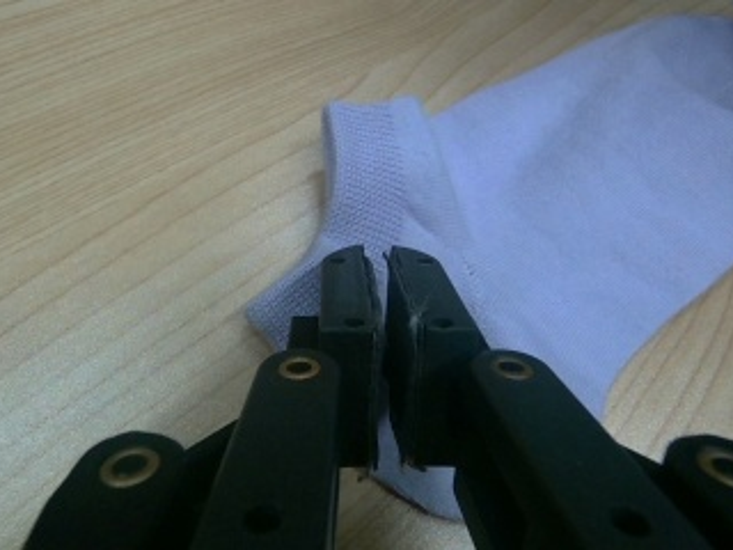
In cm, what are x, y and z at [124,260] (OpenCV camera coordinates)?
(-5.6, -0.3, 11.1)

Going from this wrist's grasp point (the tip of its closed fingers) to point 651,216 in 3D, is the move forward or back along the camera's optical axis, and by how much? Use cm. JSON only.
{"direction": "forward", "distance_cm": 2.6}

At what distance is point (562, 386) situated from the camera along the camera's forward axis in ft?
0.220

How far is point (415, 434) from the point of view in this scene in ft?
0.246

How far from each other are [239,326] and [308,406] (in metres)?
0.051

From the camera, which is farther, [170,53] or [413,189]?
[170,53]

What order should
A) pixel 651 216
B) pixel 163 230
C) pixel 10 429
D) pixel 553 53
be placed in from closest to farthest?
pixel 10 429 → pixel 163 230 → pixel 651 216 → pixel 553 53

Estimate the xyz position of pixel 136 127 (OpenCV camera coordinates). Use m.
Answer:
(-0.062, -0.040, 0.129)

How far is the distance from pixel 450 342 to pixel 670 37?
0.161m

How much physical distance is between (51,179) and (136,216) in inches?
0.96

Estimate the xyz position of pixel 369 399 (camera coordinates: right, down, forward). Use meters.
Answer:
(0.000, 0.019, 0.074)

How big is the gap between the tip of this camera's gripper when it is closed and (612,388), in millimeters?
57

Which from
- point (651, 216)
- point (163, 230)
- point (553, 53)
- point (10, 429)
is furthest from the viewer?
point (553, 53)

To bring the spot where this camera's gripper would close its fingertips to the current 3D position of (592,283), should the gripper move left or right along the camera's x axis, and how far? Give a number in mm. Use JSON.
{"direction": "right", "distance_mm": 55}

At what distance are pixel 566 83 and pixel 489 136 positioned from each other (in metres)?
0.042

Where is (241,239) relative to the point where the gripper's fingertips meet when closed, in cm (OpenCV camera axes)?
(-3.1, -1.6, 0.5)

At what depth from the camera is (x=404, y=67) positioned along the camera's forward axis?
0.156 meters

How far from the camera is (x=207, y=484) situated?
0.060 metres

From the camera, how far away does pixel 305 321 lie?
8.7 cm

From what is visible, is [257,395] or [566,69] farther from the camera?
[566,69]

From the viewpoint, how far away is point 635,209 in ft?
0.459

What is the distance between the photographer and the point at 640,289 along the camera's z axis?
0.425ft

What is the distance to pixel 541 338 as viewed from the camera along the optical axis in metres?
0.105

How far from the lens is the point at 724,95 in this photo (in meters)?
0.168

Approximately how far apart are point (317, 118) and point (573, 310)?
84 mm

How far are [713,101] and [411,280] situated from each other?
13.9cm

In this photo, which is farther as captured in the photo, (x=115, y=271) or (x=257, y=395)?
(x=115, y=271)
